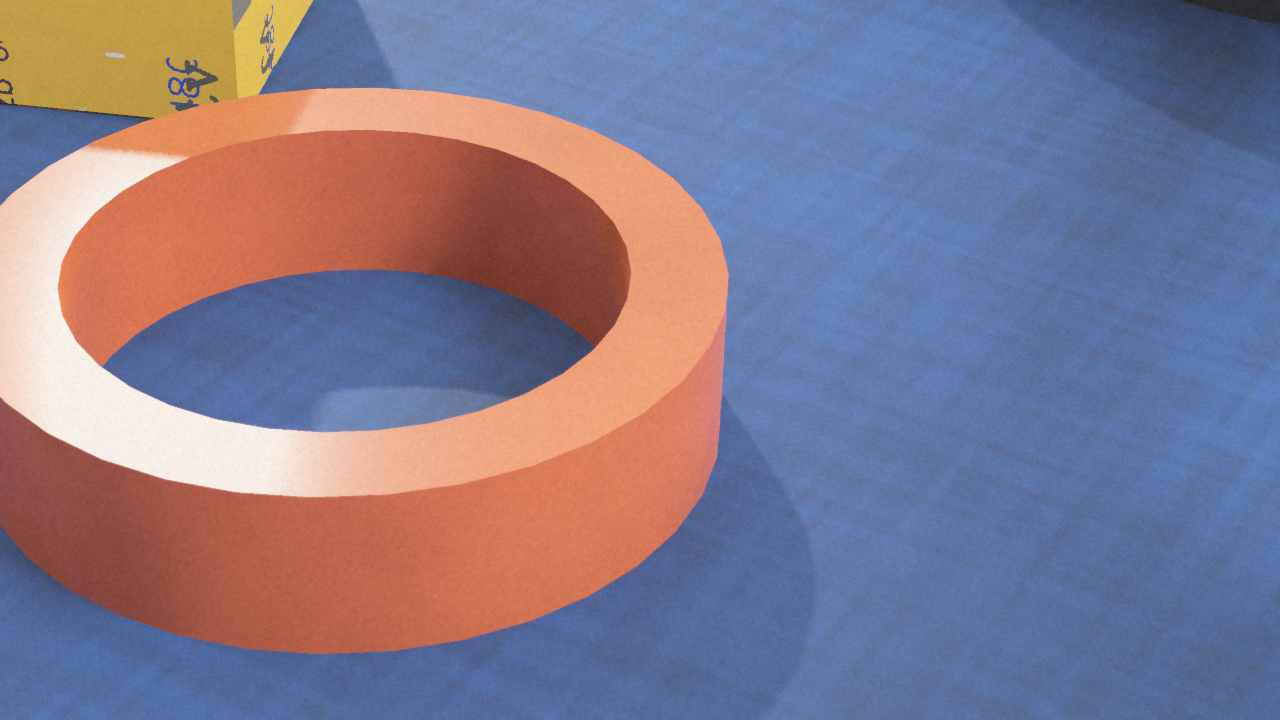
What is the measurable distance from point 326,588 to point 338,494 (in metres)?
0.01

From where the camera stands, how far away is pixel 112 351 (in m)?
0.37

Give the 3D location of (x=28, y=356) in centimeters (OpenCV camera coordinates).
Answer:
(-7.7, 0.0, 32.2)

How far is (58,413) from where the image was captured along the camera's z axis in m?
0.31

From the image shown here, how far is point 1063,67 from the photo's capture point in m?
0.45

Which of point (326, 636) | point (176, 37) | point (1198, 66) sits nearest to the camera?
point (326, 636)

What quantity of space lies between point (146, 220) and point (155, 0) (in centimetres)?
6.1

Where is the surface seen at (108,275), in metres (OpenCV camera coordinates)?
(-0.075, -0.012, 0.360)

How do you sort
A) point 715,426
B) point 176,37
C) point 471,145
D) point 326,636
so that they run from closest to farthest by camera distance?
point 326,636 < point 715,426 < point 471,145 < point 176,37

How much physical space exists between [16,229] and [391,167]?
0.188 ft

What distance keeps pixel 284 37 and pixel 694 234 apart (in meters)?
0.12

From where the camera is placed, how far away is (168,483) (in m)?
0.30

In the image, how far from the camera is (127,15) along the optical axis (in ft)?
1.35

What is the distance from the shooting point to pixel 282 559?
0.30m

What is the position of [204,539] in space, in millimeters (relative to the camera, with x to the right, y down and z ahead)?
(-52, 21, 306)

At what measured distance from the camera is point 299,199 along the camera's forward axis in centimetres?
37.8

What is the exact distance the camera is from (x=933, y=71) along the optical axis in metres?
0.45

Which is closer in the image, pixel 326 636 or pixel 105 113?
pixel 326 636

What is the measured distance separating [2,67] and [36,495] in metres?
0.13

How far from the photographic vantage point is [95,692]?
1.005 ft

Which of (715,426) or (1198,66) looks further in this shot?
(1198,66)
